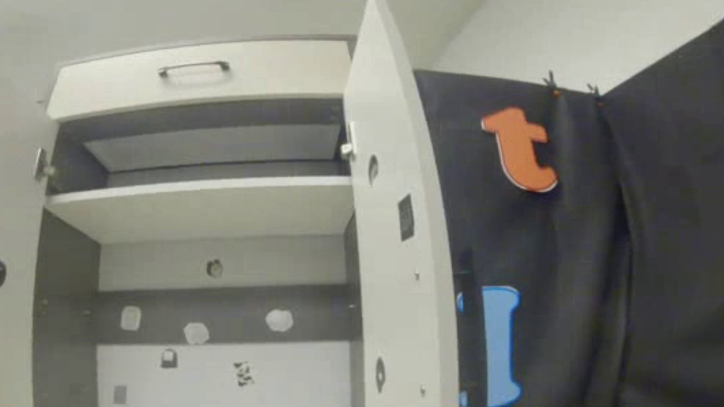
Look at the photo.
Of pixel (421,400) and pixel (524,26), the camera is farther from pixel (524,26).
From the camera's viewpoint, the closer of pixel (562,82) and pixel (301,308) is pixel (301,308).
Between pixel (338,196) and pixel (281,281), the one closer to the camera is pixel (338,196).
